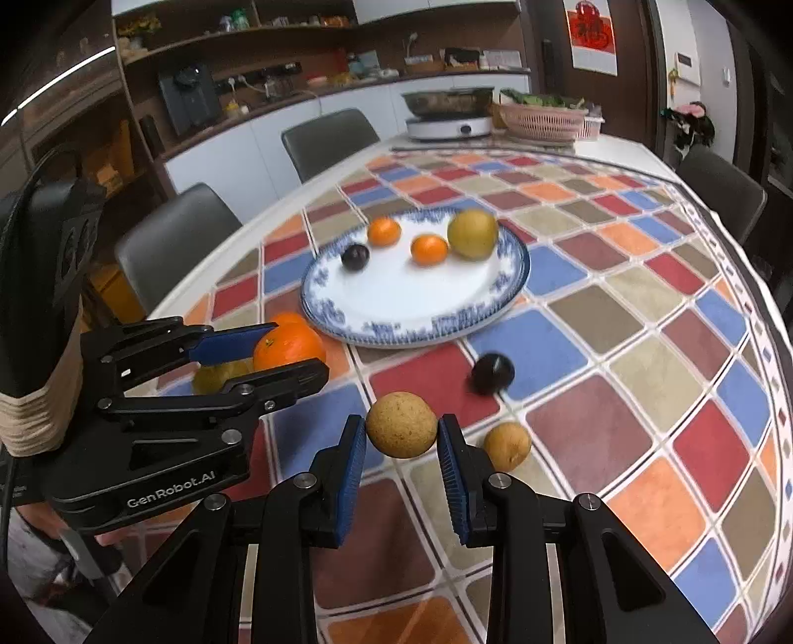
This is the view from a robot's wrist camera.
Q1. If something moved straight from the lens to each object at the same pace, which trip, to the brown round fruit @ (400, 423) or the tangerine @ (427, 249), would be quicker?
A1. The brown round fruit

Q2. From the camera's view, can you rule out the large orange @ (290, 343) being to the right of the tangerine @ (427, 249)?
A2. Yes

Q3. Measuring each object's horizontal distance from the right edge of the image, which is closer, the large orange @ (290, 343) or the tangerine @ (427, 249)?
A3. The tangerine

